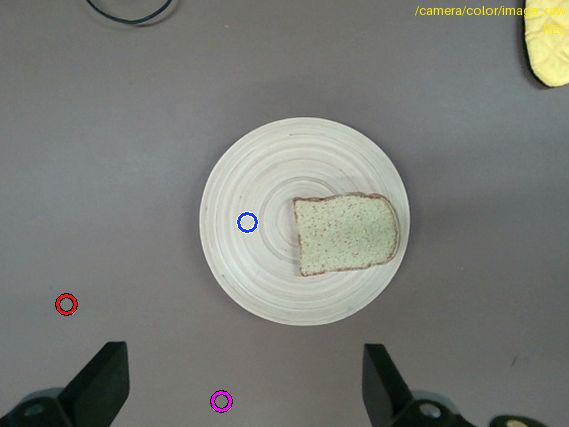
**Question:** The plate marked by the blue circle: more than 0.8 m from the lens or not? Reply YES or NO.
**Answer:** NO.

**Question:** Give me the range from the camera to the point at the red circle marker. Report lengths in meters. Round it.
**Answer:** 0.62 m.

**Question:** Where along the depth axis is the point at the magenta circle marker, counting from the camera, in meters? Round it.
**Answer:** 0.65 m.

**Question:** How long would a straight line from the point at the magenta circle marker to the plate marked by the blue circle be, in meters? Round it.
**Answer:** 0.30 m.

